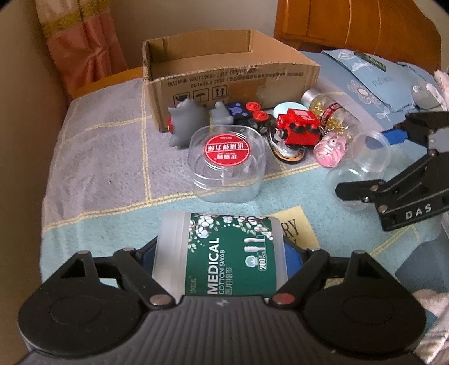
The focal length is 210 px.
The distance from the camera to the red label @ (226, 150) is 20 cm.
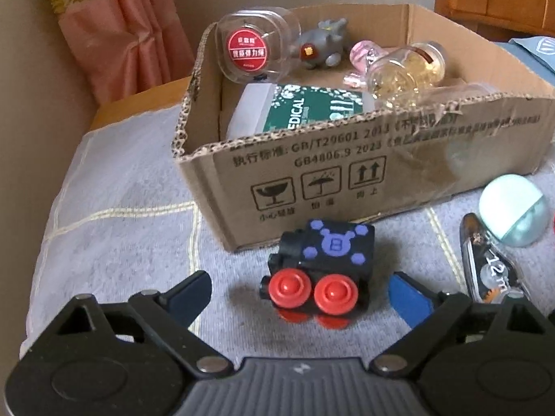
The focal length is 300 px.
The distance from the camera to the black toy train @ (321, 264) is 14 cm.
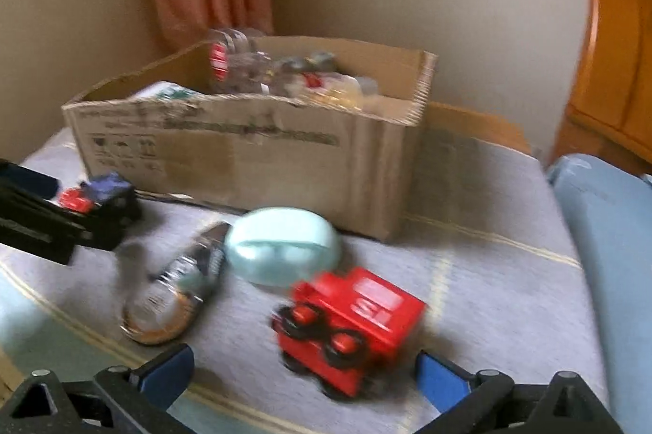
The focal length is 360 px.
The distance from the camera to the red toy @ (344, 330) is 13 cm.
